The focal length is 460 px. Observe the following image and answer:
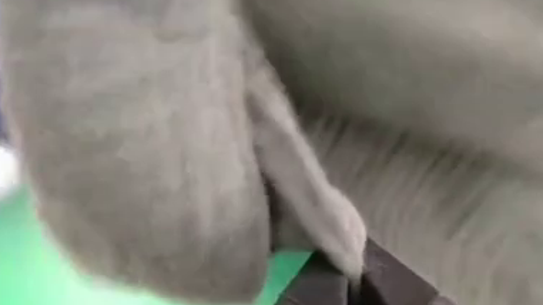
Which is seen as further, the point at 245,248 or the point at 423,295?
the point at 245,248

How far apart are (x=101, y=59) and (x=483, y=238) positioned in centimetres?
13.2

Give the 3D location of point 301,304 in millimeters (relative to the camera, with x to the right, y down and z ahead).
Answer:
(5, 24, 70)

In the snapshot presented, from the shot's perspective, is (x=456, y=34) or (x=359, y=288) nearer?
(x=359, y=288)

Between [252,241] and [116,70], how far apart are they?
2.02 inches

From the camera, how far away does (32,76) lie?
112 millimetres

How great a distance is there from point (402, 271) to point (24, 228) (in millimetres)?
242

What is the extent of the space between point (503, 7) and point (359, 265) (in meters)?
0.095

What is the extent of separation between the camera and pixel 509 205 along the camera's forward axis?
153 mm

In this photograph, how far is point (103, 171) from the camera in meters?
0.113

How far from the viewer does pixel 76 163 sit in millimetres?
114

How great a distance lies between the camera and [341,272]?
8.3 cm

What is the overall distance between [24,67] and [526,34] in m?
0.134

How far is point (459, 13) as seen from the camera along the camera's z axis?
0.138 meters

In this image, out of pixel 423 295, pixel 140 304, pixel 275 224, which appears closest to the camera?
pixel 423 295

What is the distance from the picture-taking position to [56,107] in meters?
0.113

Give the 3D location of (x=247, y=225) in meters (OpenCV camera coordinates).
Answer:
(-0.006, 0.018, 0.109)

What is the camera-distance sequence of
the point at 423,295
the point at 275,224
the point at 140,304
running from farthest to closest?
the point at 140,304 > the point at 275,224 > the point at 423,295

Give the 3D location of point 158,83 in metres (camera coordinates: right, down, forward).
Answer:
(-0.026, -0.016, 0.112)

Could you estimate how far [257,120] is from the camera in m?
0.110

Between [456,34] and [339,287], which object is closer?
[339,287]

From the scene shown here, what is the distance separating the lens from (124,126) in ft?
0.369

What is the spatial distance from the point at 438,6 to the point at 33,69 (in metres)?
0.112
